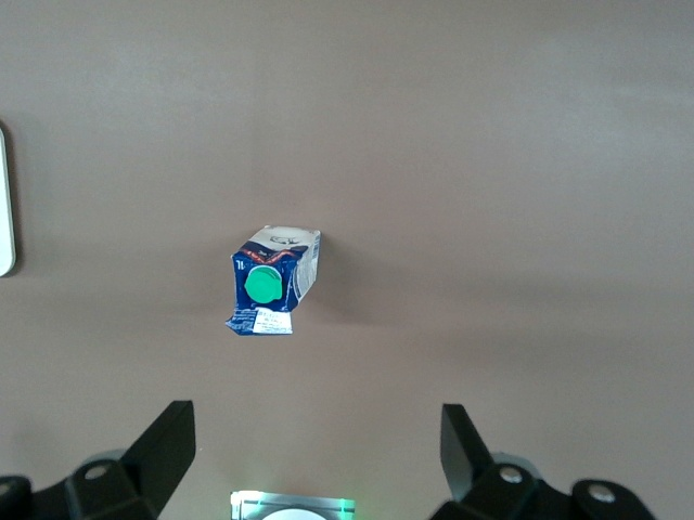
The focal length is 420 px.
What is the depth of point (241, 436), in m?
0.64
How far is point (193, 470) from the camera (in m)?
0.65
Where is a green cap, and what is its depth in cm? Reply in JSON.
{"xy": [264, 282], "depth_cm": 37.4}
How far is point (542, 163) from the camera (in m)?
0.54
